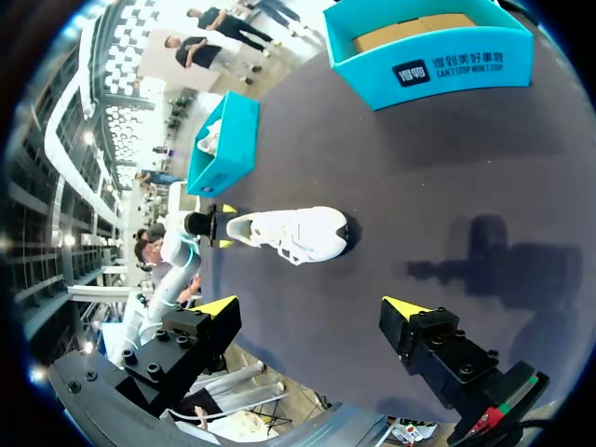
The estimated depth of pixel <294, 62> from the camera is 1832 millimeters.
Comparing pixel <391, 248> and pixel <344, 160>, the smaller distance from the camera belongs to pixel <391, 248>.
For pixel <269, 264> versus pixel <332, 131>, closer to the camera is pixel <332, 131>.
